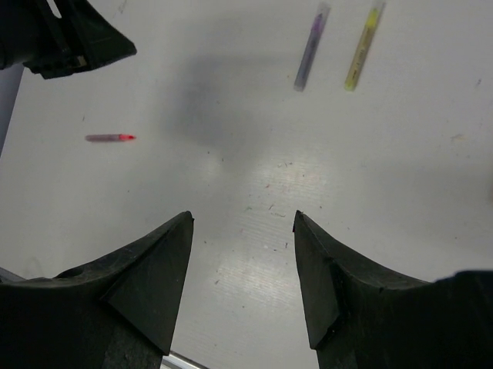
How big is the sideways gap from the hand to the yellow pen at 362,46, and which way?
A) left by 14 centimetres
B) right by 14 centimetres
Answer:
B
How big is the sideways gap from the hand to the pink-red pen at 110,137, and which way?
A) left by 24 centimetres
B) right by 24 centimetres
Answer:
A
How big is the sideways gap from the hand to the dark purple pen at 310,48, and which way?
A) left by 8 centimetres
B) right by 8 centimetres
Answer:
B
